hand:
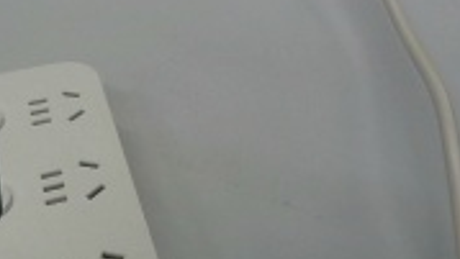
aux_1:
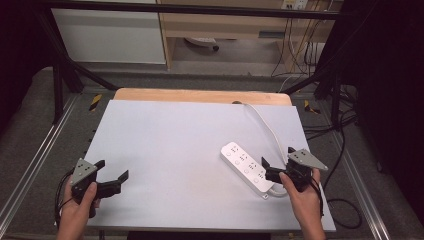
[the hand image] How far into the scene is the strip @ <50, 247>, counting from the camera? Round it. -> 0.18 m
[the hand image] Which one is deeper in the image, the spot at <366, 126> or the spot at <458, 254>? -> The spot at <366, 126>
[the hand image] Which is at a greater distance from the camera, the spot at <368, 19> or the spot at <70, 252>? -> The spot at <368, 19>
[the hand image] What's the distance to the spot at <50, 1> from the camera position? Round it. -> 0.35 m
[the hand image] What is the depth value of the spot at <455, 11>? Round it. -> 0.36 m
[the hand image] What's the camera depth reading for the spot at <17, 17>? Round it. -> 0.33 m
